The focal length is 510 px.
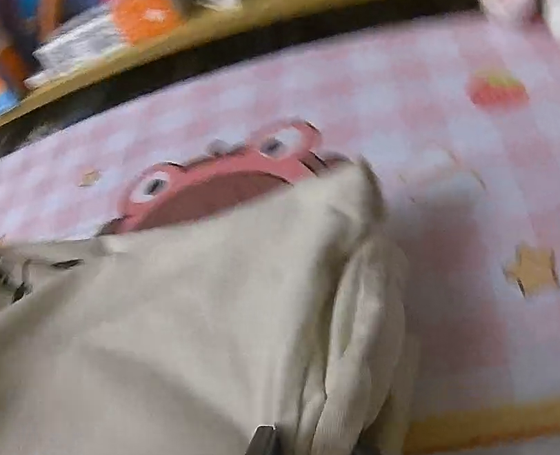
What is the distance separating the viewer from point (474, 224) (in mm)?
234

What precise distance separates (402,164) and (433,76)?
8.8 centimetres

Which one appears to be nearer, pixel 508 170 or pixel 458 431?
pixel 458 431

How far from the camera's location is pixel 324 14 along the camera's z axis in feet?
1.392

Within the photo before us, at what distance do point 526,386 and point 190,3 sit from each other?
0.424 m

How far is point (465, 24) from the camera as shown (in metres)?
0.357

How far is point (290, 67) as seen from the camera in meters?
0.390

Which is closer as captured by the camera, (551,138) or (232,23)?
(551,138)

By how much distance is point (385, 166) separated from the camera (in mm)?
280

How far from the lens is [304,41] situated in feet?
1.393

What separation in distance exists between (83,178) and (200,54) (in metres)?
0.162

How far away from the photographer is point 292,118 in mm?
341

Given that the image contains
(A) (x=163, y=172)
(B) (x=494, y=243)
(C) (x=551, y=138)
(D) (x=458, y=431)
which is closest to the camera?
(D) (x=458, y=431)

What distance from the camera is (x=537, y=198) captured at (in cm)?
23.1

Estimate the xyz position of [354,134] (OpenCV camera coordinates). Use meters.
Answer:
(0.044, -0.057, 0.308)

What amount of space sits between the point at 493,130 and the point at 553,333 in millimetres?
131

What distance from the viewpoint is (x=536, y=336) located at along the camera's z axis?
0.186 meters

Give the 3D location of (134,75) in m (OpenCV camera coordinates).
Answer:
(-0.143, -0.155, 0.487)

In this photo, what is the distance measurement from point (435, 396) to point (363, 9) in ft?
1.129

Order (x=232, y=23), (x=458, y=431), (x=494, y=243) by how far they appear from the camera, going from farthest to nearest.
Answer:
(x=232, y=23) > (x=494, y=243) > (x=458, y=431)

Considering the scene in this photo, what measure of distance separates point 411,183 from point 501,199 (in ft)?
0.159

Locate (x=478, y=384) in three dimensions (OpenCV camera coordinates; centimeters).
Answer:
(7.7, 5.9, 18.3)

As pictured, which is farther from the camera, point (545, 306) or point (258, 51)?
point (258, 51)
